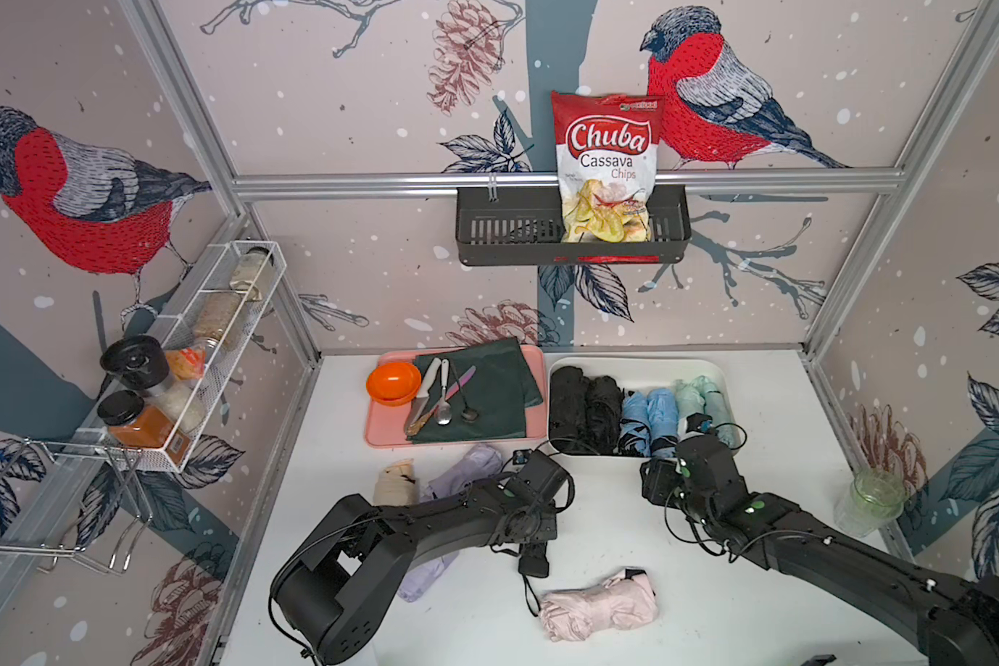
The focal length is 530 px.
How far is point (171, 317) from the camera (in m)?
0.780
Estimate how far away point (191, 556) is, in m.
0.863
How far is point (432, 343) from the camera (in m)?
1.258
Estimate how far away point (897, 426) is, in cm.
100.4
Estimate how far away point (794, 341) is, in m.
1.273
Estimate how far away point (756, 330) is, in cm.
124.4
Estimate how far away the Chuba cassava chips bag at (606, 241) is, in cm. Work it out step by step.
True span ≈ 14.5 cm
Edges: (562, 242), (649, 240)
Span in the image = √((649 − 562)² + (242 − 240)²) = 87 px
Distance = focal length × true span / span in the image = 530 × 14.5 / 87 = 88.3 cm
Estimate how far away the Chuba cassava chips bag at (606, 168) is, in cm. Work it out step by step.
True span ≈ 23.2 cm
Edges: (604, 244), (607, 93)
Span in the image = √((607 − 604)² + (244 − 93)²) = 151 px
Distance = focal length × true span / span in the image = 530 × 23.2 / 151 = 81.4 cm
